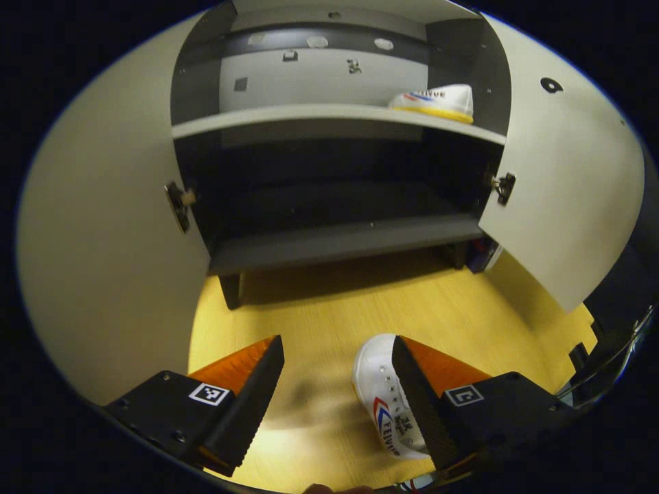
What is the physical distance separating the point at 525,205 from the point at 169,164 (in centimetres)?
46.2

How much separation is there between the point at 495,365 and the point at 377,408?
0.765ft

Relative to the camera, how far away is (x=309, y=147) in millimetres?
462

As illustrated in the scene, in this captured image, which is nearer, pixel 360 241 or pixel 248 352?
pixel 248 352

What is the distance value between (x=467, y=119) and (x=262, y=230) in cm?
41.2

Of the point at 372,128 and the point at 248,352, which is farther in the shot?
the point at 372,128

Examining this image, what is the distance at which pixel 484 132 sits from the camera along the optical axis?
210 millimetres

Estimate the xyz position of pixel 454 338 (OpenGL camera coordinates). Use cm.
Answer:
(21.1, -17.7, -29.9)

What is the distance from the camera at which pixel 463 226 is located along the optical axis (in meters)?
0.36

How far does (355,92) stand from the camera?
1.169ft

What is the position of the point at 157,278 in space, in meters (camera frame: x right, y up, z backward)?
(-0.145, -0.029, -0.141)

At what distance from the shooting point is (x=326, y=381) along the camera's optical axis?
0.843 feet

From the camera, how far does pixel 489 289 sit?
1.237 feet

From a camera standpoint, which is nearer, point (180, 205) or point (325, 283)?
point (180, 205)

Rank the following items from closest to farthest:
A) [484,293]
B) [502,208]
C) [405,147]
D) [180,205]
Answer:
1. [180,205]
2. [502,208]
3. [484,293]
4. [405,147]

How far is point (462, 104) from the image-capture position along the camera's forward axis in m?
0.24

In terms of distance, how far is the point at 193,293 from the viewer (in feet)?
0.67

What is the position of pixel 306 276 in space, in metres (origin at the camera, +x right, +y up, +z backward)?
(-0.046, -0.065, -0.426)

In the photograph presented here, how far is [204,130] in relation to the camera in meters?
0.15

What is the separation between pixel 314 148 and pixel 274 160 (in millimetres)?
97

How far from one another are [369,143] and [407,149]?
4.25 inches

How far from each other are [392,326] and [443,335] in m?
0.09

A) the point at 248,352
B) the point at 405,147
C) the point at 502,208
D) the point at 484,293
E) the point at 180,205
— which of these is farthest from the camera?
the point at 405,147
